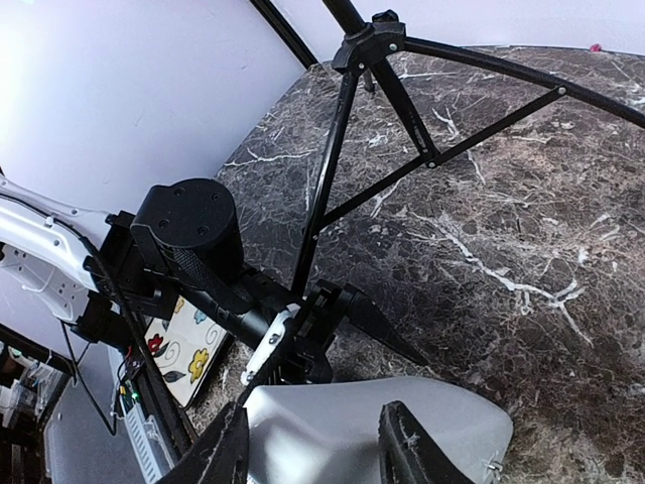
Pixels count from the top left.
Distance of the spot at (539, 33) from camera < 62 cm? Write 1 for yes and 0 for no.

1

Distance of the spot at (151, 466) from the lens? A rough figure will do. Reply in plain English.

The camera depth at the spot at (151, 466) is 37 cm.

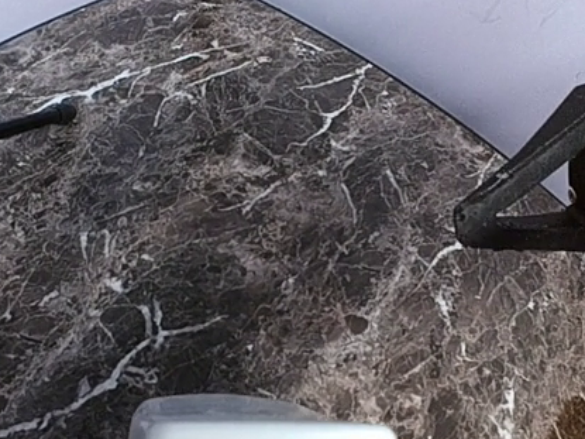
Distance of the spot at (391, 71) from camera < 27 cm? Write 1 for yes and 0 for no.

0

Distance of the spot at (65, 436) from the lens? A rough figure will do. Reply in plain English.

The camera depth at the spot at (65, 436) is 24 cm.

